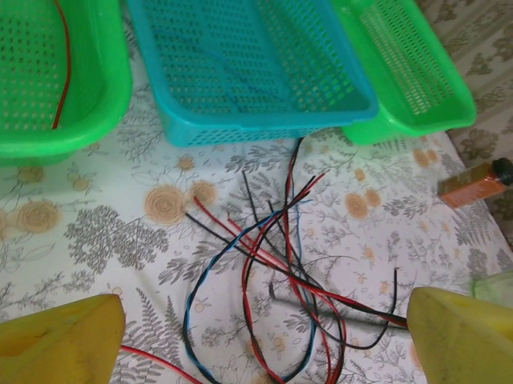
Horizontal direction for moving the blue basket at 243,70 to the green basket at 33,36? (left/right)
left
Should the gripper go up or down in the frame to approach the blue basket at 243,70?
up
Would the gripper fingertips overshoot the green basket at 33,36 given a forward move of 600 mm? (Y/N)
Y
Is it true that advancing the gripper 170 mm would make its fingertips overshoot the blue basket at 243,70? (Y/N)
N
